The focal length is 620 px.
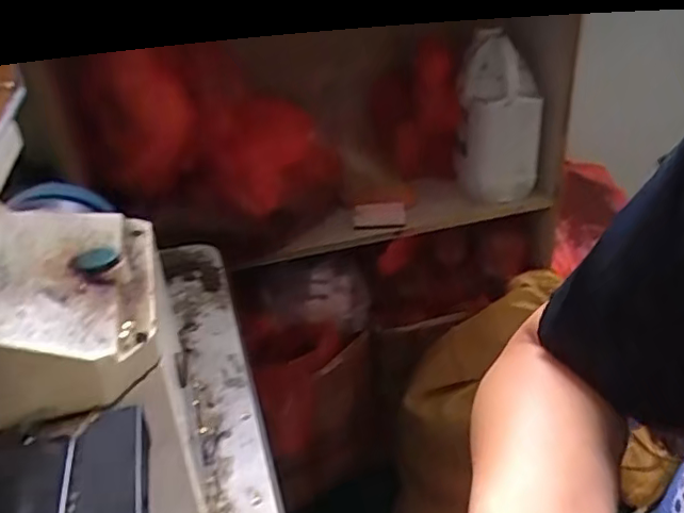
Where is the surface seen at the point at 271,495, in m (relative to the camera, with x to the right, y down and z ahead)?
(-0.056, 0.188, 0.491)

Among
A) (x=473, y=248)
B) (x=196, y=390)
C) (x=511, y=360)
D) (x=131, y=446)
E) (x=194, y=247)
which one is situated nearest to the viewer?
(x=131, y=446)

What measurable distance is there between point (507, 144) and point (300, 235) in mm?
443

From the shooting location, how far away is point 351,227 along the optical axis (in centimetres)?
117.9

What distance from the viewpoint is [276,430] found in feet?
3.474

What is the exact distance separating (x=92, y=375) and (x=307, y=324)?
32.98 inches

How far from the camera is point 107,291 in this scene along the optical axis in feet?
1.205

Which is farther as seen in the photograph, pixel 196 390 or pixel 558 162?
pixel 558 162

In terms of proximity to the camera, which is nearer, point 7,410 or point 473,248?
point 7,410

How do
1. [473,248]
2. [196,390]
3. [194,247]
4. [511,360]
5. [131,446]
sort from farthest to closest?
[473,248]
[194,247]
[196,390]
[511,360]
[131,446]

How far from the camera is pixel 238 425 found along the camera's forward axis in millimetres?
561

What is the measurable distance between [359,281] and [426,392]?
0.235 metres

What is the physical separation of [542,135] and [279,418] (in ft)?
2.352

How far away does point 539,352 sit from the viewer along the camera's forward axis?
14.34 inches

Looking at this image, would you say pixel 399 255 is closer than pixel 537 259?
Yes

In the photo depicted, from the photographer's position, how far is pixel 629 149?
49.33 inches

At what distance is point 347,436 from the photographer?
127.7 cm

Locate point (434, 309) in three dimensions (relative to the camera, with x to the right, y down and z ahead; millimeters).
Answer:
(193, 110, 1302)

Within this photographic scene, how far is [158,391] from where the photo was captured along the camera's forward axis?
1.150ft

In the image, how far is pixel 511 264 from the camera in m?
1.352

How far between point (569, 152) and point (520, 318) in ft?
1.214

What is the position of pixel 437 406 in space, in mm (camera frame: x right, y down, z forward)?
(171, 268, 1117)

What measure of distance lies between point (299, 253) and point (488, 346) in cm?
36.9
